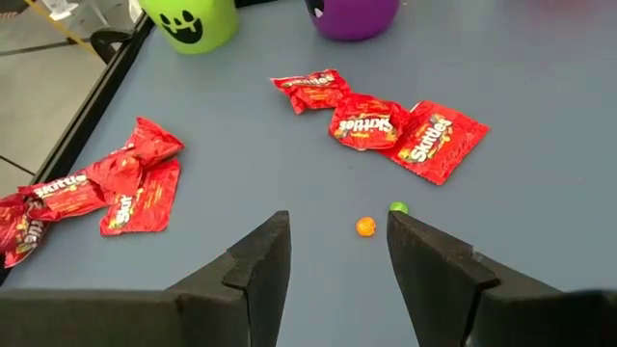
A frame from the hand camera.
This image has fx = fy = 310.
The red candy packs at (405, 130) measures 0.062 meters across.
The distance from the camera to the lime green basket at (190, 22) is 0.425 meters.
